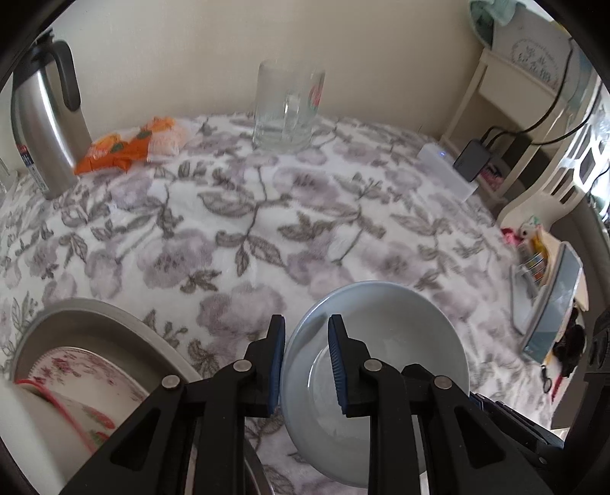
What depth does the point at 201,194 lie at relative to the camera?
22.2 cm

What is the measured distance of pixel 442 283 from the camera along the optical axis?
218mm

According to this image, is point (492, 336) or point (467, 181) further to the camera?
point (467, 181)

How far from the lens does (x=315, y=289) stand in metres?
0.197

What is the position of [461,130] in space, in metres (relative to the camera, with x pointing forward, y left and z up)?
(0.415, -0.393, 0.329)

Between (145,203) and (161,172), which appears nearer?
(145,203)

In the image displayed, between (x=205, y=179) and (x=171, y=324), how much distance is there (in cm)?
16.3

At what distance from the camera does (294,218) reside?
218 mm

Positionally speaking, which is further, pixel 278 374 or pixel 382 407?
pixel 278 374

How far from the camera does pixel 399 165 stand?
321 millimetres

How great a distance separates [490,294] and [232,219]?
0.317 m

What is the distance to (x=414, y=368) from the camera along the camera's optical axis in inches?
4.78

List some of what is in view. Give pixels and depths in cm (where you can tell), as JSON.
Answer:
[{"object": "glass mug", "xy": [284, 110]}, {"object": "metal tray", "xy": [95, 316]}, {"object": "steel thermos", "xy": [42, 114]}, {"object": "floral plate", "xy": [88, 362]}, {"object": "floral cloth", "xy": [248, 213], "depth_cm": 21.9}, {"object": "red-rimmed bowl", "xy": [46, 415]}]

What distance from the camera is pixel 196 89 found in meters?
0.300

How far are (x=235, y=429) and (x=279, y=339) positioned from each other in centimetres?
5.1

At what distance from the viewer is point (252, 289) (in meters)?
0.189

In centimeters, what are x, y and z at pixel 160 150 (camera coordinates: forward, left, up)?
(22.6, 17.8, 13.8)

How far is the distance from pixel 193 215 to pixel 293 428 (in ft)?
0.676
